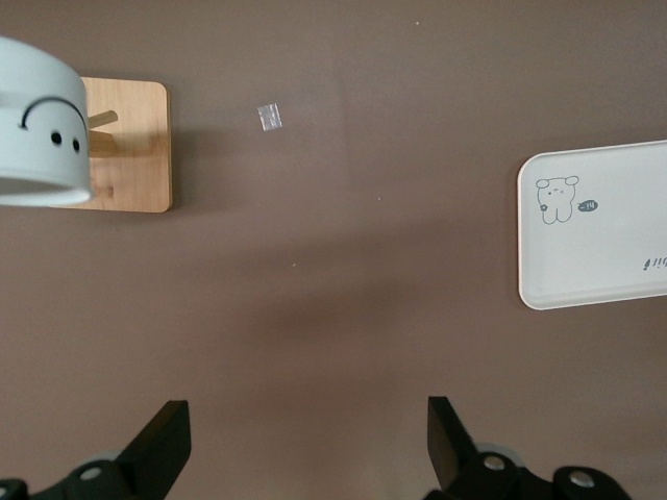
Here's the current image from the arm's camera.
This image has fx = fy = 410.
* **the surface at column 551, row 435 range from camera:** 63 centimeters.
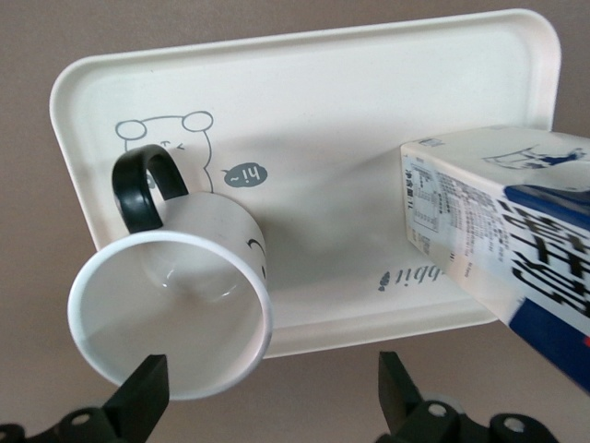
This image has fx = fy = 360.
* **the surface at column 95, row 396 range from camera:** 29 centimeters.
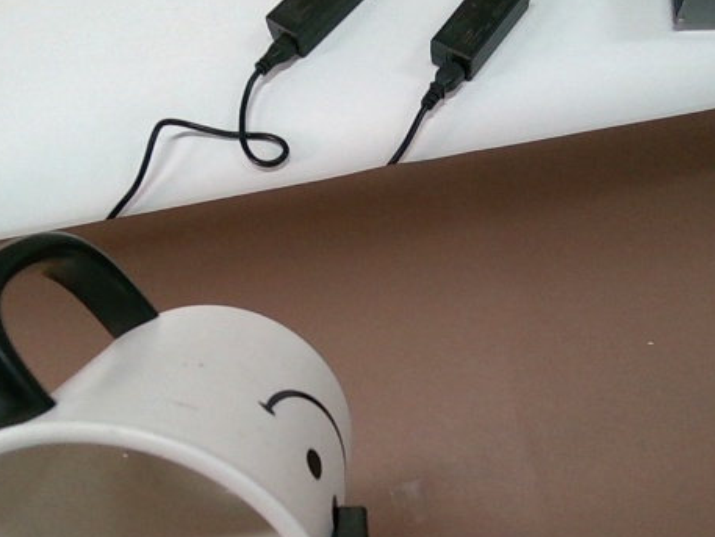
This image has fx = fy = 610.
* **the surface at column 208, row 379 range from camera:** 14 centimeters.
